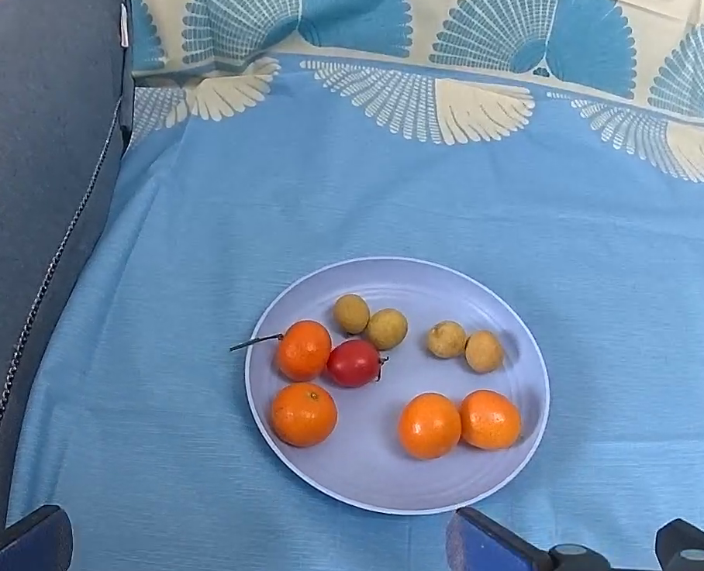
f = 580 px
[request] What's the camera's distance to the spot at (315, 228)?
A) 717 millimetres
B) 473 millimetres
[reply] B
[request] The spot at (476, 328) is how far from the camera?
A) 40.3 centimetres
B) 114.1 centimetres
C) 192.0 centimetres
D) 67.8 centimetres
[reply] A
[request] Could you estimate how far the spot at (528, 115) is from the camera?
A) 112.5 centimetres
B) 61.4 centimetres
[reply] B
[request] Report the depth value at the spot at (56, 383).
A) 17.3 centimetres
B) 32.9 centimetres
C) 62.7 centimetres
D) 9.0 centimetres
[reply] B
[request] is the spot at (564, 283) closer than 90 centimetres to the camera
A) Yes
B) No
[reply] A
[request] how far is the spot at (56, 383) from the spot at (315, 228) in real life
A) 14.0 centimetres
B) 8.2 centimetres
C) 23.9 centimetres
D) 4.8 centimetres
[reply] C
